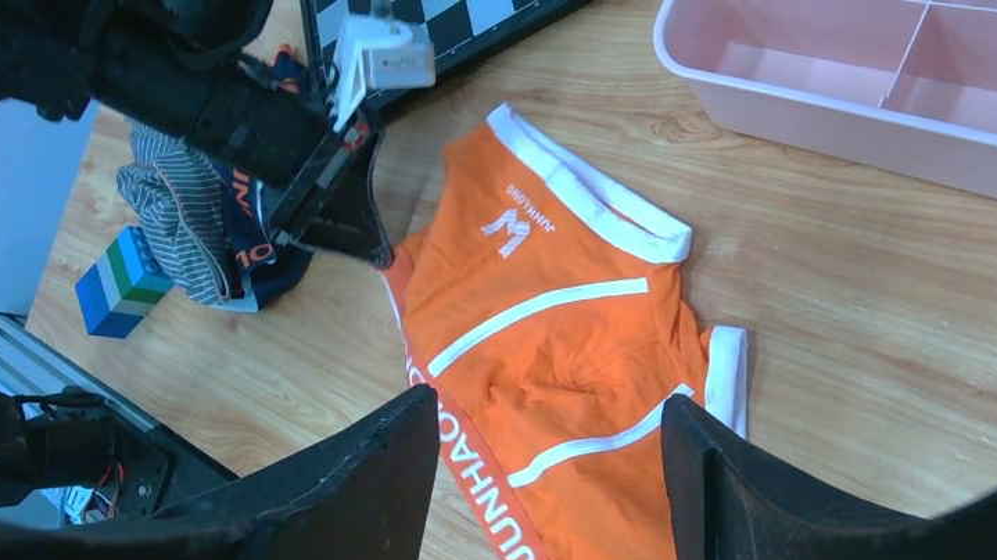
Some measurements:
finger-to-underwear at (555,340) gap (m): 0.235
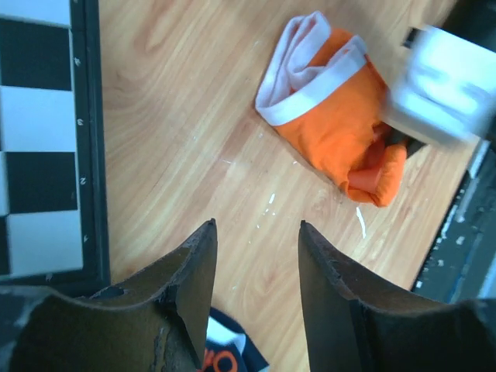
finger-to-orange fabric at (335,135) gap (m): 0.165
